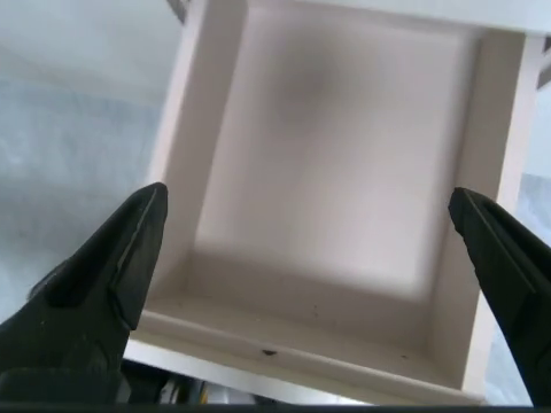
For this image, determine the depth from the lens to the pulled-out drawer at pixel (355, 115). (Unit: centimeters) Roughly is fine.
approx. 50 centimeters
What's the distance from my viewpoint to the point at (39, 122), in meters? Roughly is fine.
approx. 0.98 meters
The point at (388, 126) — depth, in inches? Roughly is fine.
approx. 19 inches
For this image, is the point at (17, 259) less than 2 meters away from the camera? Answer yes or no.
yes
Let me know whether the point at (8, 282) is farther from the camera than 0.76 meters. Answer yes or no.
yes
